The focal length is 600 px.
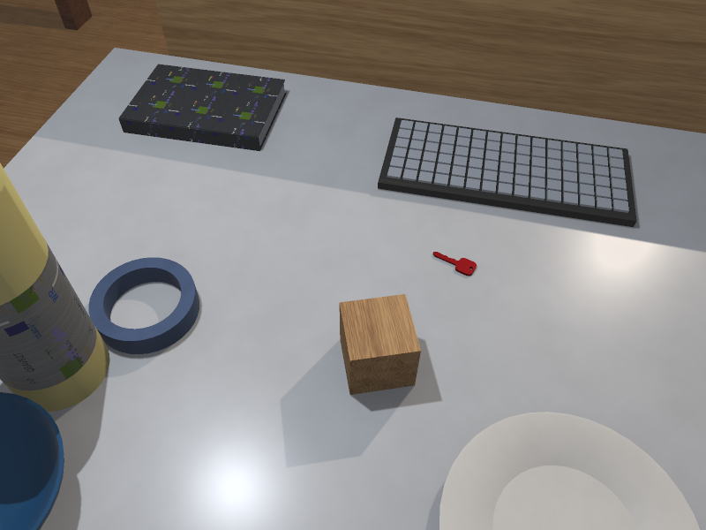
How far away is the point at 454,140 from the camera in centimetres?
76.8

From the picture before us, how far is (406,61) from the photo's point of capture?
3.337 feet

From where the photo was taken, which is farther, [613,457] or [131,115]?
[131,115]

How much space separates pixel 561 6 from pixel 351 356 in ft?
2.197

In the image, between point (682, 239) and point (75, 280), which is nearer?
point (75, 280)

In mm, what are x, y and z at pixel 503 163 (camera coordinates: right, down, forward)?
(186, -125, 741)

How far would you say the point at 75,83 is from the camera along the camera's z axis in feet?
7.121

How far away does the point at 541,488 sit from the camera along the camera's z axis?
1.644ft

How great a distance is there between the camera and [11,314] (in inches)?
17.40

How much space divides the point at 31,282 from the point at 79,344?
0.307 feet

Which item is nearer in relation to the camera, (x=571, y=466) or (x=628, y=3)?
(x=571, y=466)

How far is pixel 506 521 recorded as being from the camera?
1.587 ft

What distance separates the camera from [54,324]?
479 mm

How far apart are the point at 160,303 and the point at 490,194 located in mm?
392

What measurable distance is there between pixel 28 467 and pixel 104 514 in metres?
0.081

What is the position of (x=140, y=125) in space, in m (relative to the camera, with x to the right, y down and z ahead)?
(-0.278, -0.182, 0.786)

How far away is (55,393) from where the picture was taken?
0.526 metres
